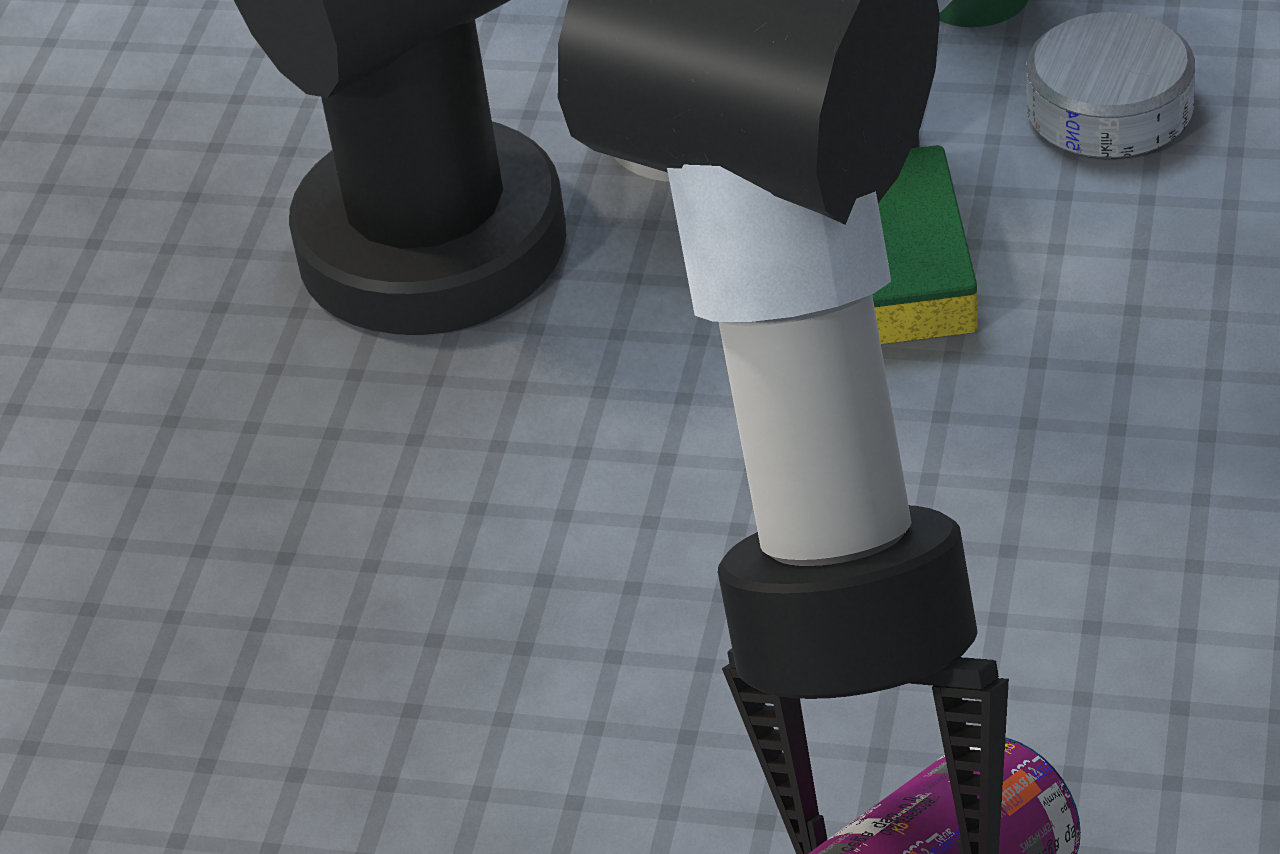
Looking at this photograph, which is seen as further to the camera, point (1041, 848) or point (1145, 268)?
point (1145, 268)

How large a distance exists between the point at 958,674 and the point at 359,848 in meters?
0.46

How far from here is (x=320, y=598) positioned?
138.5 cm

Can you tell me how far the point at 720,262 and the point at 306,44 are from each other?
0.58m

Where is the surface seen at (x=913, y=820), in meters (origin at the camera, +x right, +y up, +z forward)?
(0.083, -0.119, 0.923)

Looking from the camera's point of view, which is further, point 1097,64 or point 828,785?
point 1097,64

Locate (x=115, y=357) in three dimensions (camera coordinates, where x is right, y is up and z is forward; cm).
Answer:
(-26.0, 3.4, 151.5)

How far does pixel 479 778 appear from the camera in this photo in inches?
51.21

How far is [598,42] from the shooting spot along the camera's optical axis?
2.781 ft

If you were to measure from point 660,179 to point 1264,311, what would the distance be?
0.32 metres

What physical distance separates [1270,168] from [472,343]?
1.345ft

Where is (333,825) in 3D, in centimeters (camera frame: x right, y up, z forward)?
(-12.9, -16.8, 129.0)

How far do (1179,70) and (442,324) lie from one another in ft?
1.29

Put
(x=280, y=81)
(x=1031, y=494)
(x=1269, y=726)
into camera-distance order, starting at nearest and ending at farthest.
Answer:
(x=1269, y=726), (x=1031, y=494), (x=280, y=81)

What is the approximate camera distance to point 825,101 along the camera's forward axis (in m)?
0.82

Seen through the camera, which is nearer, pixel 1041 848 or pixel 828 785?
pixel 1041 848

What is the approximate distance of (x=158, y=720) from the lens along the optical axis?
4.401ft

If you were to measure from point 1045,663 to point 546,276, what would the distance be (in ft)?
1.14

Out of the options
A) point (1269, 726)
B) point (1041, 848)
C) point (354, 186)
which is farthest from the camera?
point (354, 186)

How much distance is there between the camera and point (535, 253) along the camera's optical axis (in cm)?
150.2

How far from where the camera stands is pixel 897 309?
145.1 centimetres

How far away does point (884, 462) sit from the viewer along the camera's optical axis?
884 millimetres

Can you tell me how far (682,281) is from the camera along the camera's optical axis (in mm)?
1515
